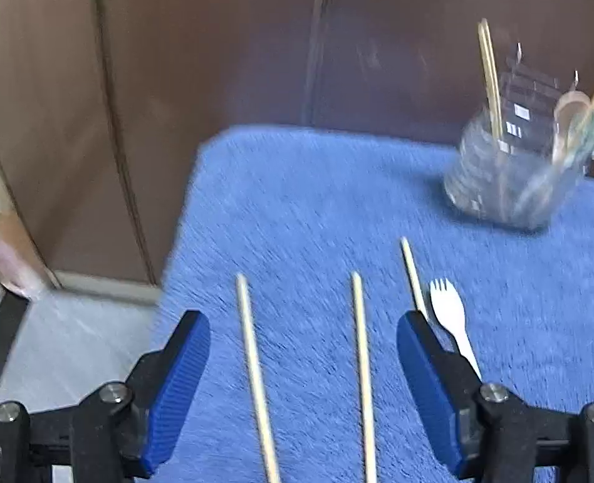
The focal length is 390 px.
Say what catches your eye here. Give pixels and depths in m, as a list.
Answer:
- white plastic spork [454,326]: 0.278 m
- blue mat [529,294]: 0.311 m

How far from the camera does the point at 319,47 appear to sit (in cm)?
38.0

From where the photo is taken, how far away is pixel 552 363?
261 mm

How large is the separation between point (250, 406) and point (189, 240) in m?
0.15

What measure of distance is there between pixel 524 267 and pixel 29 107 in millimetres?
648

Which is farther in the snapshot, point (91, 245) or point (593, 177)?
point (91, 245)

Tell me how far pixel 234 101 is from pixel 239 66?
0.150ft

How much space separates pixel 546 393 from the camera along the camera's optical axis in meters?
0.24

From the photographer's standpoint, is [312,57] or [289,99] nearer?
[312,57]

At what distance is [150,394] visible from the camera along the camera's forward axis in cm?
7.8

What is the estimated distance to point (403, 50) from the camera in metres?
0.38

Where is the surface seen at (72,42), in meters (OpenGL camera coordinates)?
(-0.275, 0.235, -0.364)

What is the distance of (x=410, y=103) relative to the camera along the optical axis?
426mm

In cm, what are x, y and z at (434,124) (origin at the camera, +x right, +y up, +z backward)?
(17.3, 14.5, -44.5)

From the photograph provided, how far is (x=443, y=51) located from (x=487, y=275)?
25.0 cm

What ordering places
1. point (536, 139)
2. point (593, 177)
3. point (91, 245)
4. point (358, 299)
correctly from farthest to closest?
1. point (91, 245)
2. point (593, 177)
3. point (536, 139)
4. point (358, 299)

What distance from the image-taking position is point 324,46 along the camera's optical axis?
378 mm

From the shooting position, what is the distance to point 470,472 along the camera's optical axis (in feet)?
0.21
